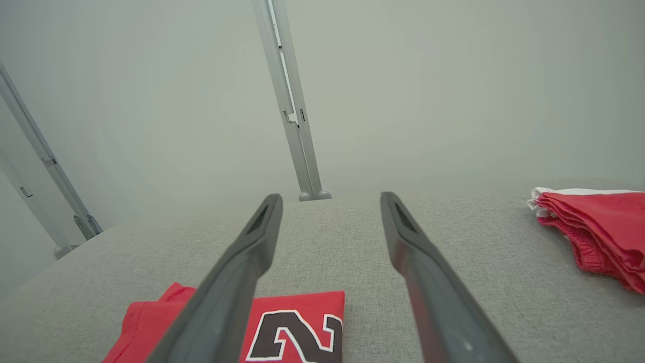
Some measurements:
The z-distance from the camera to the garment near column 297, row 327 is 20 cm.
Measured from the camera, pixel column 294, row 17 is 61 cm away.
Of the pair pixel column 414, row 288 and pixel column 393, row 147, the one farther out is pixel column 393, row 147.
The depth at pixel column 86, row 313 is 31 cm.
Measured from the camera, the closer of pixel column 449, row 293 and pixel column 187, row 142 is pixel column 449, row 293.
The segment joining the garment near column 297, row 327 and pixel column 393, row 147 has a length of 59 cm.
The distance from the camera to pixel column 326, row 196 comes out to 81 cm.
